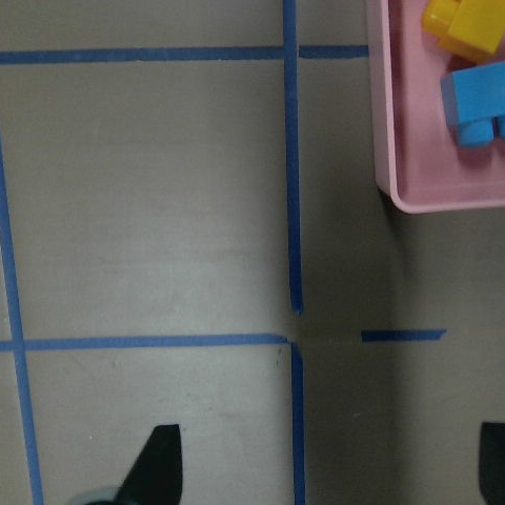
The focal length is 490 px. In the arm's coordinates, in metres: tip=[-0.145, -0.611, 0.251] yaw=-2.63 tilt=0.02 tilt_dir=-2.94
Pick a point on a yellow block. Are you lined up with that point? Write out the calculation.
Yellow block: at (471, 26)
Spot straight below the gripper: (306, 286)
Offset right in the image ≈ 0.120 m
Offset up in the image ≈ 0.194 m
Image right, in the arm's axes = (cos(yaw), sin(yaw)) = (cos(-2.63), sin(-2.63)) = (-0.872, -0.490)
Image up, in the arm's axes = (-sin(yaw), cos(yaw)) = (0.490, -0.872)
Move = offset right * image right + offset up * image up = 0.120 * (-0.872, -0.490) + 0.194 * (0.490, -0.872) = (-0.010, -0.228) m
New position = tip + move = (-0.145, -0.611) + (-0.010, -0.228) = (-0.155, -0.839) m
Distance to move = sqrt((-0.010)^2 + (-0.228)^2) = 0.228 m
Lined up (within 0.02 m)? 0.228 >= 0.02, so no
